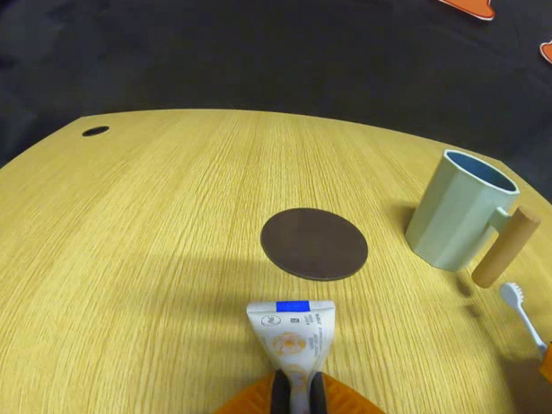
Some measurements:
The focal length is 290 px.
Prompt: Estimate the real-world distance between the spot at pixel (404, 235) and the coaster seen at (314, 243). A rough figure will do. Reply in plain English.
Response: I get 10cm.

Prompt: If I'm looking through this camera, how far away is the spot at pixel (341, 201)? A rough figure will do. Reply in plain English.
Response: 29cm or so.

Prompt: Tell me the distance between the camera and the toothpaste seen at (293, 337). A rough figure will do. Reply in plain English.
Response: Maybe 12cm.

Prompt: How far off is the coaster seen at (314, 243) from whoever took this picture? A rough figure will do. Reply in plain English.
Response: Its depth is about 23cm.

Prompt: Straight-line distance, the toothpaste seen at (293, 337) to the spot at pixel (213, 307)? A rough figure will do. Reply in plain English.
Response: I'd say 7cm.

